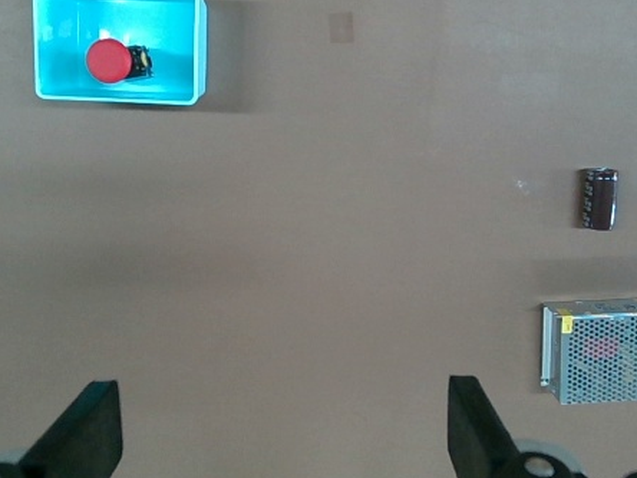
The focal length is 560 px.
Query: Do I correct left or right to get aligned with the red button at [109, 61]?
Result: My answer: left.
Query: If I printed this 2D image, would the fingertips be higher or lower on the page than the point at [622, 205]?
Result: The fingertips are lower in the 2D image.
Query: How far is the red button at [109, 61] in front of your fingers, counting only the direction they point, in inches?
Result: 13.0 inches in the pointing direction.
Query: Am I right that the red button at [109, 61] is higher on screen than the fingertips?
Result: Yes.
